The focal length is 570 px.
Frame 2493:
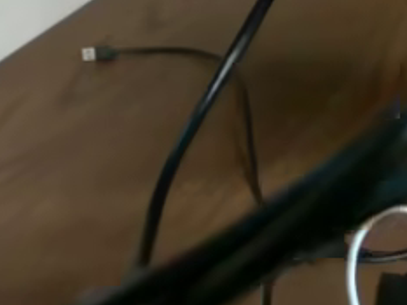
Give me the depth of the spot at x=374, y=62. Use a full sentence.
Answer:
The scene depth at the spot at x=374, y=62 is 0.547 meters.
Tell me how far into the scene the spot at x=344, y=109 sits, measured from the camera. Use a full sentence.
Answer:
The spot at x=344, y=109 has a depth from the camera of 0.511 meters.
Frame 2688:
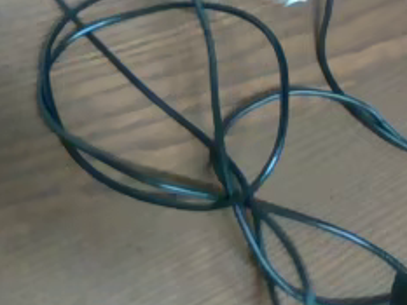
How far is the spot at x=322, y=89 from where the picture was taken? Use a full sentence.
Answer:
From the lens, the spot at x=322, y=89 is about 0.399 meters away.
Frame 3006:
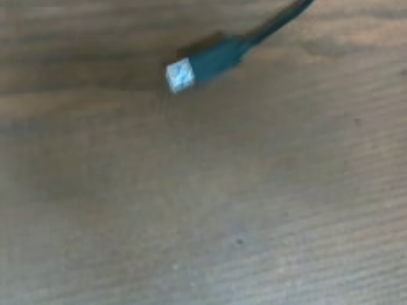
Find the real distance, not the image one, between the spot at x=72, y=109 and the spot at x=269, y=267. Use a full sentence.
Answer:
The vector from the spot at x=72, y=109 to the spot at x=269, y=267 has a length of 0.124 meters.
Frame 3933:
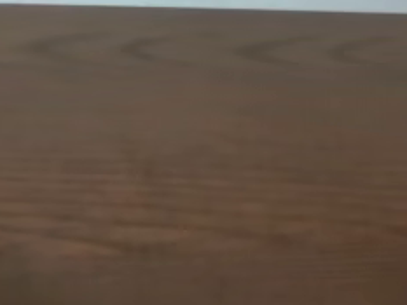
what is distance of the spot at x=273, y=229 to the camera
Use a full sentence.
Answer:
The spot at x=273, y=229 appears at a camera distance of 0.353 meters.
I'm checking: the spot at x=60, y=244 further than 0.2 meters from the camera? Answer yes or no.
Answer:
Yes.
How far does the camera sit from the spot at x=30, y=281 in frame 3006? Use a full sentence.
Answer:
The spot at x=30, y=281 in frame 3006 lies at roughly 0.268 meters from the camera.
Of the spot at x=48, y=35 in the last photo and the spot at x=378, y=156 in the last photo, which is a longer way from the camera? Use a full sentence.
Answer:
As for the spot at x=48, y=35 in the last photo and the spot at x=378, y=156 in the last photo, the farther away is the spot at x=48, y=35 in the last photo.
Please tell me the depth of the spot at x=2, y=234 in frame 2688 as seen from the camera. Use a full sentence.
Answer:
The spot at x=2, y=234 in frame 2688 has a depth from the camera of 0.308 meters.
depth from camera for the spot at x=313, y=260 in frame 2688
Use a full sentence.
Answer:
The distance from the camera to the spot at x=313, y=260 in frame 2688 is 0.348 meters.
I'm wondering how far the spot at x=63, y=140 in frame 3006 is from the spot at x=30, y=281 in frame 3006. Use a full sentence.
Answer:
distance from the spot at x=30, y=281 in frame 3006 to the spot at x=63, y=140 in frame 3006 is roughly 0.069 meters
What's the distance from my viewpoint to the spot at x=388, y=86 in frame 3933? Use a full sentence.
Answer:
The distance between the camera and the spot at x=388, y=86 in frame 3933 comes out to 0.515 meters.
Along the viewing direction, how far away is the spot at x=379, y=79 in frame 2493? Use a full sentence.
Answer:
The depth of the spot at x=379, y=79 in frame 2493 is 0.531 meters.
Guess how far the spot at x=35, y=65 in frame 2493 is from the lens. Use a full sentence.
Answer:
The z-distance from the camera to the spot at x=35, y=65 in frame 2493 is 0.581 meters.
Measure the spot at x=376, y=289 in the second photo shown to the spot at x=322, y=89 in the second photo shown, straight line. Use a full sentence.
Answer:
The Euclidean distance from the spot at x=376, y=289 in the second photo shown to the spot at x=322, y=89 in the second photo shown measures 0.136 meters.
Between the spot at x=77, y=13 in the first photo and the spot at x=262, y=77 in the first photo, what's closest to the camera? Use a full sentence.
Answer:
Of the spot at x=262, y=77 in the first photo and the spot at x=77, y=13 in the first photo, the one nearer the lens is the spot at x=262, y=77 in the first photo.
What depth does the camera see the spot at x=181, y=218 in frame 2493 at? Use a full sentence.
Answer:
The depth of the spot at x=181, y=218 in frame 2493 is 0.452 meters.
